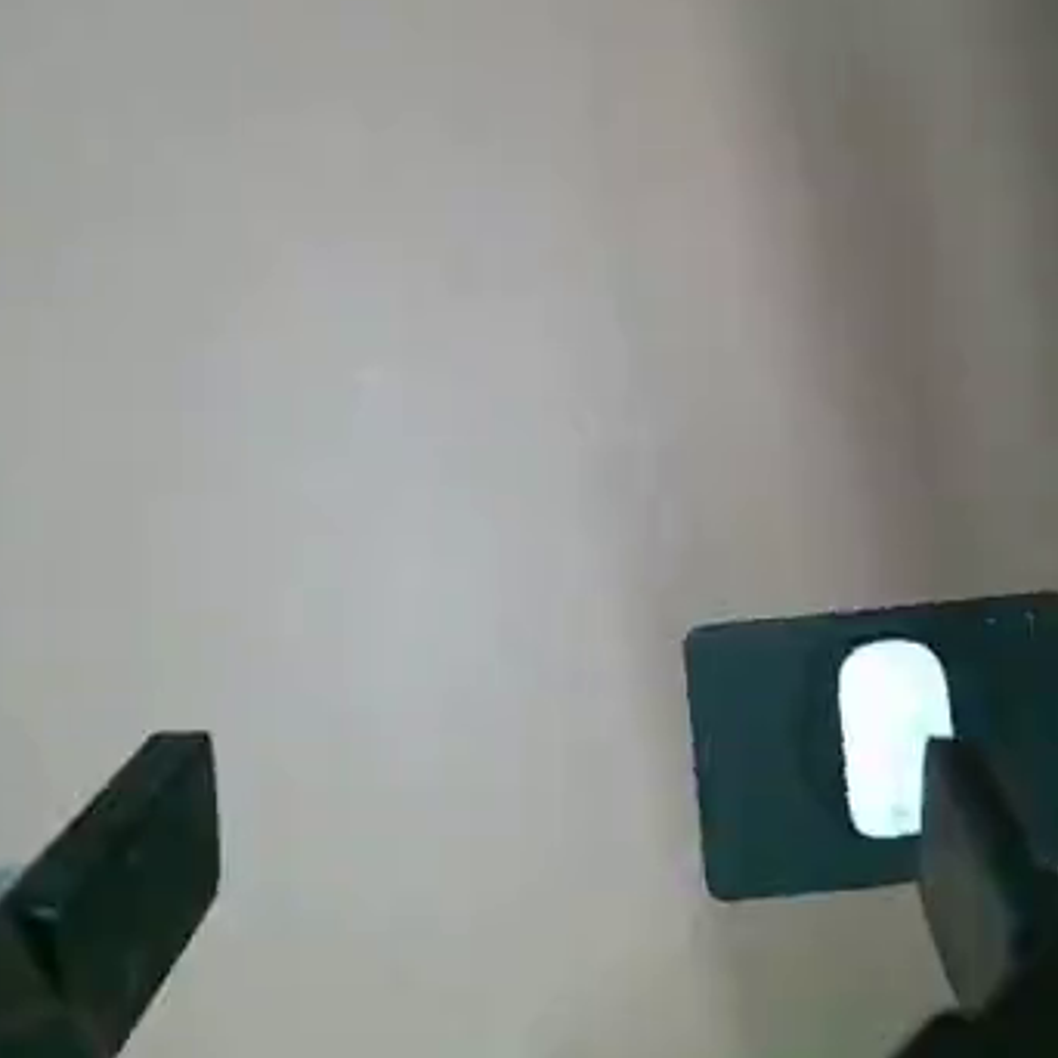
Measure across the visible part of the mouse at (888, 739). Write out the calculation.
True size ≈ 5.8 cm
Edges: (842, 743), (950, 734)
Size in pixels = √((950 - 842)² + (743 - 734)²) = 108 px
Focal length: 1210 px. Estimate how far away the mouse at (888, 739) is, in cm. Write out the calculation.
Depth = focal length × true size / size in pixels = 1210 × 5.8 / 108 = 65.0 cm
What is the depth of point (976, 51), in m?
0.590
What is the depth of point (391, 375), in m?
0.614
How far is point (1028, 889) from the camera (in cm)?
10.6
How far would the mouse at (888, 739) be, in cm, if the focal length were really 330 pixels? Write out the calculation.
Depth = focal length × true size / size in pixels = 330 × 5.8 / 108 = 17.7 cm
